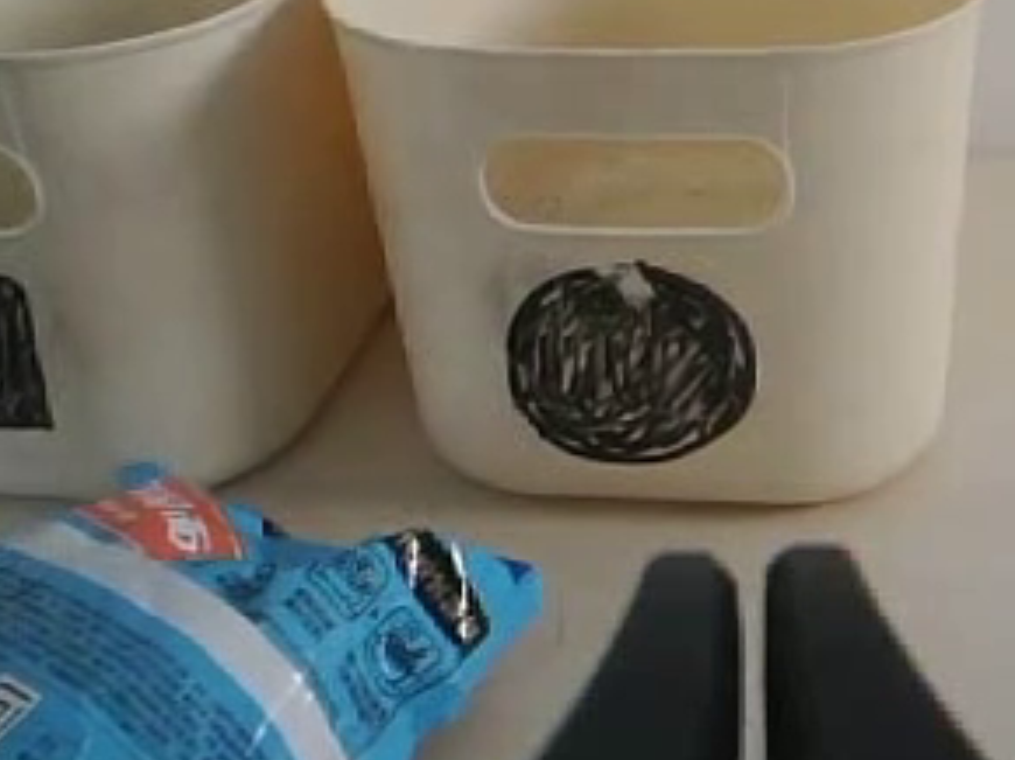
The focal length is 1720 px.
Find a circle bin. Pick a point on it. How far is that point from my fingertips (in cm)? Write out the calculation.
Where the fingertips would meet: at (753, 665), depth ≈ 12.0 cm
Circle bin: at (607, 138), depth ≈ 42.7 cm
Forward = object depth − fingertip depth = 42.7 − 12.0 = 30.7 cm
Right of the fingertips ≈ -3.8 cm
Down from the fingertips ≈ -4.9 cm
Distance = √(forward² + right² + down²) = √(30.7² + (-3.8)² + (-4.9)²) = 31.3 cm
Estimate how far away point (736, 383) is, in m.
0.462
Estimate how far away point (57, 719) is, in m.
0.339
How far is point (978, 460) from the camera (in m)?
0.508
